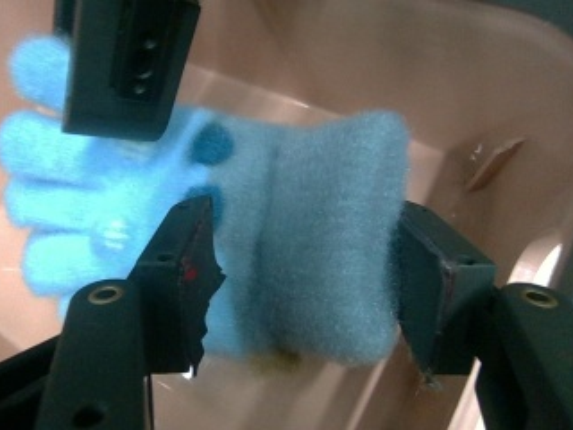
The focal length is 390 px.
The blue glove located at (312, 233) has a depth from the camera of 0.091 m.
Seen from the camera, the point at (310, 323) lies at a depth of 0.090 m.
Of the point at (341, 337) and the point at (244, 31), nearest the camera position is the point at (341, 337).
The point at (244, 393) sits 0.158 m from the camera.
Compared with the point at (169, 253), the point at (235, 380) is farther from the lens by 0.086 m.
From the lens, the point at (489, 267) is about 0.072 m away.
